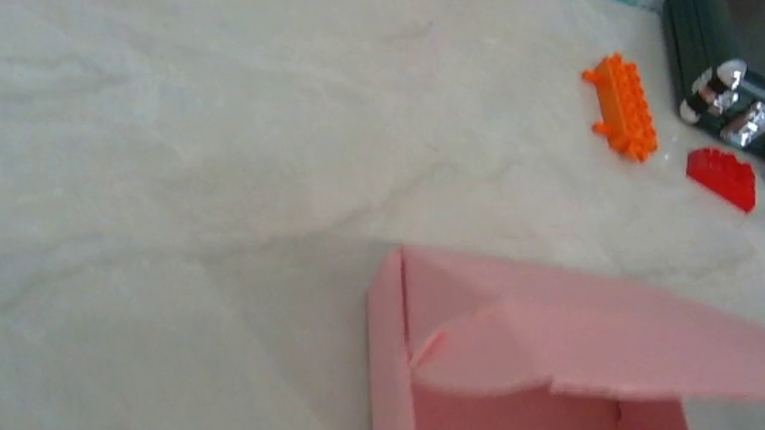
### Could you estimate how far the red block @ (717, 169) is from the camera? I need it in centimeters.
45.4 centimeters

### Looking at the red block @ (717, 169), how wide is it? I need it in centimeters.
3.4 centimeters

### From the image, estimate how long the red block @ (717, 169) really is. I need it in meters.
0.062 meters

